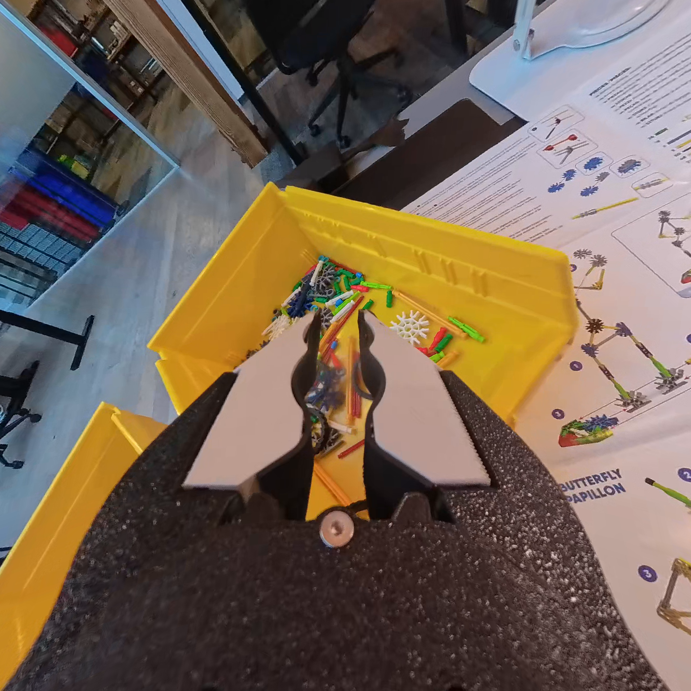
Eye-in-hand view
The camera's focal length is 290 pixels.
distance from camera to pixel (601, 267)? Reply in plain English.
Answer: I'd estimate 21.1 centimeters.
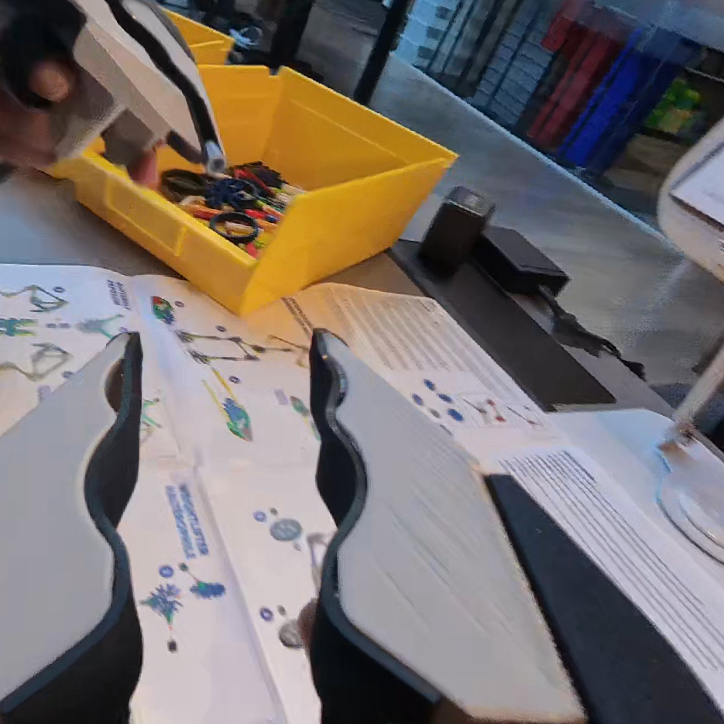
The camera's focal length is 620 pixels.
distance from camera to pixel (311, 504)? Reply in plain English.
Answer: I'd estimate 33.5 centimeters.
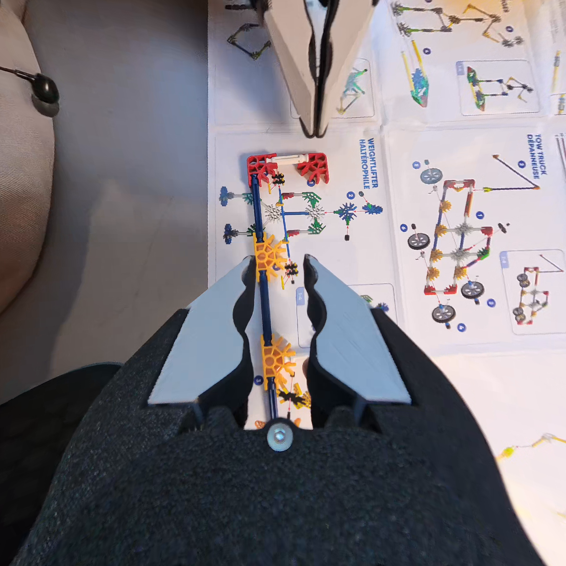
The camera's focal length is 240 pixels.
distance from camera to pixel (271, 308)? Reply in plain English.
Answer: I'd estimate 17.5 centimeters.
